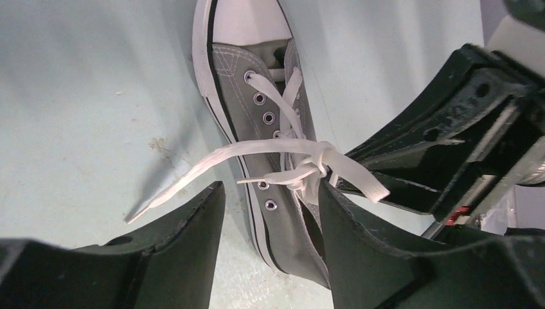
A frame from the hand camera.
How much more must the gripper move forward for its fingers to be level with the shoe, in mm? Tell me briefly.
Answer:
About 84 millimetres, forward only.
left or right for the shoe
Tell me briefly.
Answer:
left
